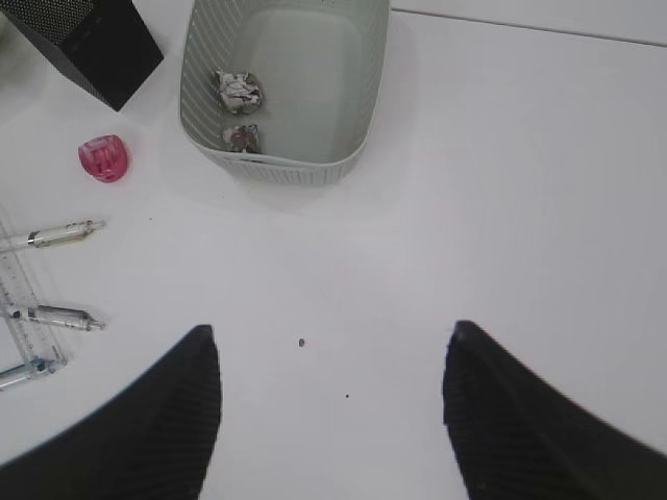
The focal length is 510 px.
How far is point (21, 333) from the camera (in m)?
0.438
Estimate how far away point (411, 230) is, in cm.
46.4
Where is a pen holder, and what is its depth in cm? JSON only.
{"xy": [98, 42], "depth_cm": 41.6}
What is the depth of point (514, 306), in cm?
44.9
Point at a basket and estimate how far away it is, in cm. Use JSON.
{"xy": [314, 52], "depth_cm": 50.2}
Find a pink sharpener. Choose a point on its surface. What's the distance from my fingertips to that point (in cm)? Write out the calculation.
Where the fingertips would meet: at (330, 337), depth: about 12.1 cm
Pink sharpener: at (102, 156), depth: about 46.3 cm
Ahead = object depth - fingertip depth = 46.3 - 12.1 = 34.2 cm
Right of the fingertips: about -20.8 cm
Down from the fingertips: about -9.1 cm
Distance = sqrt(ahead^2 + right^2 + down^2) = sqrt(34.2^2 + (-20.8)^2 + (-9.1)^2) = 41.0 cm
